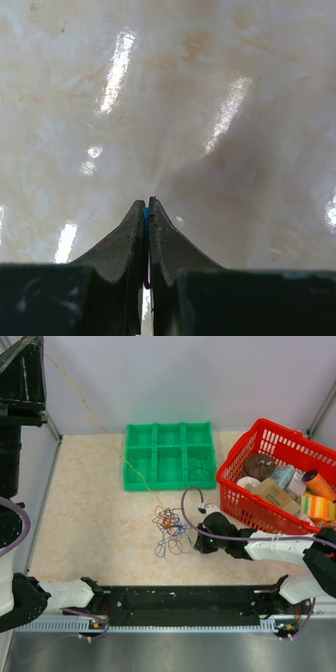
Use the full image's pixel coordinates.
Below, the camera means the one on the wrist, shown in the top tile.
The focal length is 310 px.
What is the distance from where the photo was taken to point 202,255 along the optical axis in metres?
0.084

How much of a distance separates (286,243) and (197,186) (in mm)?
49

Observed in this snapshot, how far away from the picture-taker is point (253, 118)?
138 millimetres

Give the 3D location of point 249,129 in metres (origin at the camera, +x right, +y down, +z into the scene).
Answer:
(0.036, -0.017, 0.140)

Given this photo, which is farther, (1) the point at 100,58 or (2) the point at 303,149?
(1) the point at 100,58

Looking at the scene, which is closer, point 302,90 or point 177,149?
point 302,90

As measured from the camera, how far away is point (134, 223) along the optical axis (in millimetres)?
108

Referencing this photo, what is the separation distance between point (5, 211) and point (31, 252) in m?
0.033

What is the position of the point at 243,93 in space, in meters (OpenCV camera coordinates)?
(0.033, -0.033, 0.137)

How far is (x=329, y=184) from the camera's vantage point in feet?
0.437

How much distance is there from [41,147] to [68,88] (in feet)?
0.134

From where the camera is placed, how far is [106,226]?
178 millimetres

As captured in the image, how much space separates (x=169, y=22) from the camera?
0.461 ft

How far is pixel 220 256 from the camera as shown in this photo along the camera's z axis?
0.517 feet

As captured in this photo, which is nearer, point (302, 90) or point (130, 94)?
point (302, 90)

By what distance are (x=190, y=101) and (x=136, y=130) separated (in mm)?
32

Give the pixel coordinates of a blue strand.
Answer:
(146, 217)

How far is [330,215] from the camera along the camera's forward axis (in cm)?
13.6
